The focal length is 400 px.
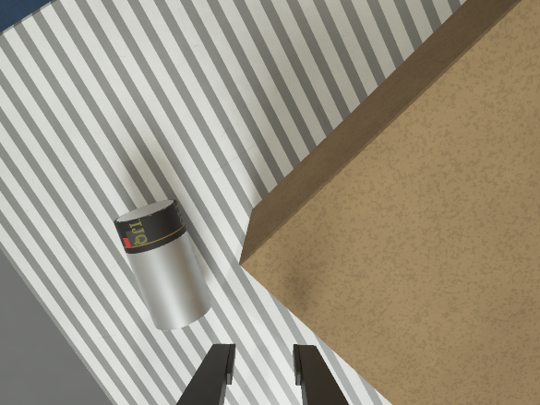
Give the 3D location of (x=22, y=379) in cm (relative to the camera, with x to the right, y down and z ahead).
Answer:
(-28.6, 20.5, 46.7)

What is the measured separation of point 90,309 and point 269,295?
0.108 metres

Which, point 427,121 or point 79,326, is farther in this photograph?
point 79,326

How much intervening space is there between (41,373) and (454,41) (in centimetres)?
56.0

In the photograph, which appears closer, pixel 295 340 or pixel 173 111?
pixel 173 111

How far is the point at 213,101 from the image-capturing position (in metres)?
0.208

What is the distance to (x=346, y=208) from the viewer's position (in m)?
0.142

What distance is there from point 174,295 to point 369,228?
108 millimetres

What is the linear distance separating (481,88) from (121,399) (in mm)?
263

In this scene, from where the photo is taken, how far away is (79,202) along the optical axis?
0.224 m

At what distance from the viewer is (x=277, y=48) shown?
20.1 cm

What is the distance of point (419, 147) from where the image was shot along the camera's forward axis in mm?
136

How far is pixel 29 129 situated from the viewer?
21.4 centimetres

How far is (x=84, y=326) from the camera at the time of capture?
24.4 centimetres

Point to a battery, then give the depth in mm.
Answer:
(164, 264), 198 mm

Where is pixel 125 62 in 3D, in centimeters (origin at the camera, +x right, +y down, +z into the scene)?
(-7.4, -7.2, 20.4)

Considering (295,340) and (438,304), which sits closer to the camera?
(438,304)

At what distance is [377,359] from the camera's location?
0.516 ft
